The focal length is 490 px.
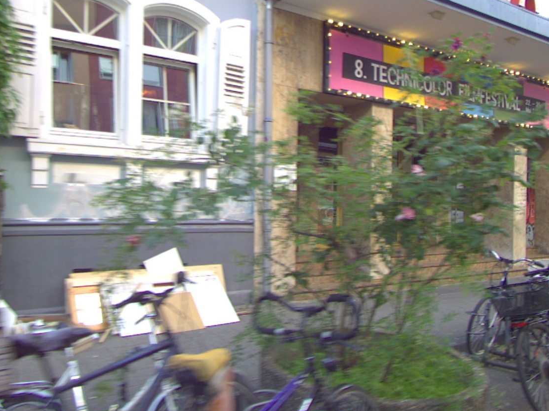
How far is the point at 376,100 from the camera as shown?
26.9 ft

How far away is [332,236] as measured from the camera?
297 cm

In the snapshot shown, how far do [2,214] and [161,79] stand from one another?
2593mm

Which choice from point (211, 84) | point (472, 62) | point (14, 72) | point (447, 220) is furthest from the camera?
point (211, 84)

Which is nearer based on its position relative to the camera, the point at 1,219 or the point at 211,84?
the point at 1,219

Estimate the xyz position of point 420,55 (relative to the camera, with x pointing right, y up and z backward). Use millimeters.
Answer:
(764, 768, -2701)

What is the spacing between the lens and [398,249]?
114 inches

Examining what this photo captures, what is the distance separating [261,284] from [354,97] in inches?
133

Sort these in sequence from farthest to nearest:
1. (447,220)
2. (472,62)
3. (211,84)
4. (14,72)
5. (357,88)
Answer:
(357,88) → (211,84) → (14,72) → (472,62) → (447,220)

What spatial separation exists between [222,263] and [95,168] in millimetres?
2043

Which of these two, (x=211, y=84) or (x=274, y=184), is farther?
(x=211, y=84)

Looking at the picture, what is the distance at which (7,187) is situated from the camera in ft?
15.6

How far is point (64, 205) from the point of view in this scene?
5.15 metres

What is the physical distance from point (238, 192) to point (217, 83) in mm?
3955

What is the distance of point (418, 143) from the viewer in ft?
9.39

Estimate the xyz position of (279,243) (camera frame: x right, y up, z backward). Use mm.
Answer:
(23, -228, -3046)

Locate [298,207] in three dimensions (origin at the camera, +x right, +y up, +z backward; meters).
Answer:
(0.13, -0.01, -2.82)

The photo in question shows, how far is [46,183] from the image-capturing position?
16.6 ft

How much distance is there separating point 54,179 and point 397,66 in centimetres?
390

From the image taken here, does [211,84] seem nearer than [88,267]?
No

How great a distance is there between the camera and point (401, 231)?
2.86 meters

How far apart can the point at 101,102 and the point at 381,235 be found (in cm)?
962

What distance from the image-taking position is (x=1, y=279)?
467cm
